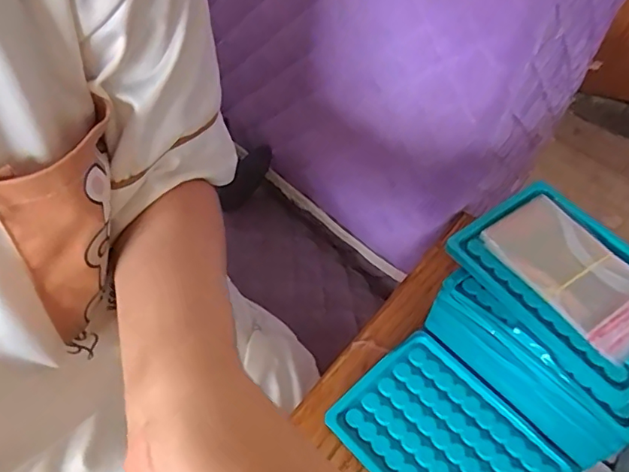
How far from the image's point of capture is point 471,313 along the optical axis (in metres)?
0.340

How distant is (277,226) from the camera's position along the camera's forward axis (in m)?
0.579

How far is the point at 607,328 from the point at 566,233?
6.9cm

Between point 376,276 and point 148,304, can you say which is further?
point 376,276

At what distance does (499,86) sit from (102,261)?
291 millimetres

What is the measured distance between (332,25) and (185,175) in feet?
0.661

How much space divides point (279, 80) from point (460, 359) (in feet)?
1.002

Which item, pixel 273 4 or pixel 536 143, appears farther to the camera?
pixel 536 143

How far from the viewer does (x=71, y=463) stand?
0.993 feet

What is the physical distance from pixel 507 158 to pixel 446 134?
3.89 inches

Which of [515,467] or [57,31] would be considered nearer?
[57,31]

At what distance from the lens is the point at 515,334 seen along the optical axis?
32.5 cm

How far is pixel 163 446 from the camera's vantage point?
0.165 m

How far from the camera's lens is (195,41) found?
0.283m

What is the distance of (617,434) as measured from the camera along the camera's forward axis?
0.961 ft

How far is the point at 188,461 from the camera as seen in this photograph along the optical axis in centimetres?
15.4

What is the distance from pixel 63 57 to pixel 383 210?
0.329 m

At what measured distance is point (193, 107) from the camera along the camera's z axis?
292mm

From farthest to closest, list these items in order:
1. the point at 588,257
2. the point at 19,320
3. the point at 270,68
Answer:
the point at 270,68, the point at 588,257, the point at 19,320

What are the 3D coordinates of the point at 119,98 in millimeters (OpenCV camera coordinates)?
(-95, -67, 256)

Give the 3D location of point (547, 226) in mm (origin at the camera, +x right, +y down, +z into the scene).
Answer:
(151, -6, 351)

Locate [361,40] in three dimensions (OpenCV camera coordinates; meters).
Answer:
(0.037, -0.155, 0.422)

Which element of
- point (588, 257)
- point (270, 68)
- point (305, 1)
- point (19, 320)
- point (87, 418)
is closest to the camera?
point (19, 320)
